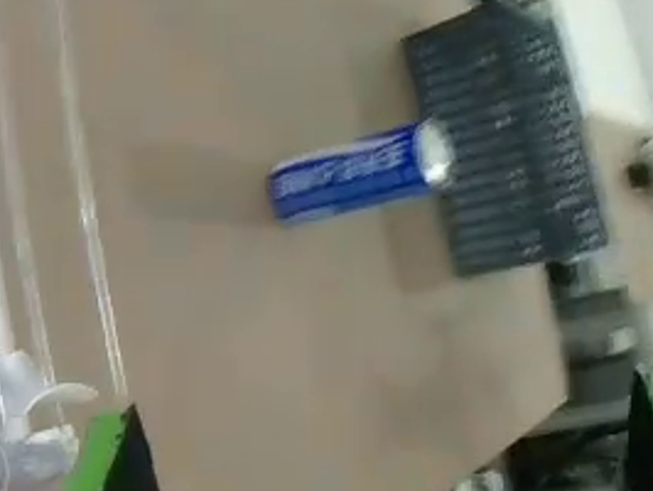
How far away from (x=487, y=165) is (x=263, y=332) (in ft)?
1.295

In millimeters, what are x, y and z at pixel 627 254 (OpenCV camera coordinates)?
(862, 34, 2451)

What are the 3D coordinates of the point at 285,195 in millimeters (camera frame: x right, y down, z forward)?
(-31, -38, 678)

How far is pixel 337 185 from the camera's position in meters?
0.665

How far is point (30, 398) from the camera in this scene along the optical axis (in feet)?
1.417

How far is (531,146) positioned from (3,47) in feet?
1.912

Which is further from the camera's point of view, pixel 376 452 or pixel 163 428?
pixel 376 452

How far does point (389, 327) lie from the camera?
79.7cm

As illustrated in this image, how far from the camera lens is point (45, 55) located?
0.499 m

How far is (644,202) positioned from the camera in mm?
2801

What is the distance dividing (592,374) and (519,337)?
2.109 metres

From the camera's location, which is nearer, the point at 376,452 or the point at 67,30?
the point at 67,30

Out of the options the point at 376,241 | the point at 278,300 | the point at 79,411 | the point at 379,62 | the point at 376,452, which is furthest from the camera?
the point at 379,62

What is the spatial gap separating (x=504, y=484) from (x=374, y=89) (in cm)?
249.3

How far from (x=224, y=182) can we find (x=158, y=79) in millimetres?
89

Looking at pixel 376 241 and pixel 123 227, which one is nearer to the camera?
pixel 123 227

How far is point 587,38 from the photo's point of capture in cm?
266.5

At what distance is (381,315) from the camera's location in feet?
2.590

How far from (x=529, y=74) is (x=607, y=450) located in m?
2.306

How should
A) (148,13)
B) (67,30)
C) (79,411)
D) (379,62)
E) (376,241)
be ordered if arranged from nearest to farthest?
(79,411) < (67,30) < (148,13) < (376,241) < (379,62)

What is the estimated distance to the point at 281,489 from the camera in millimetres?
608

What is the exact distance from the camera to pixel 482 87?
3.021ft

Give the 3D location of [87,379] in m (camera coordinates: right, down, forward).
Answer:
(-0.133, 0.076, 0.481)
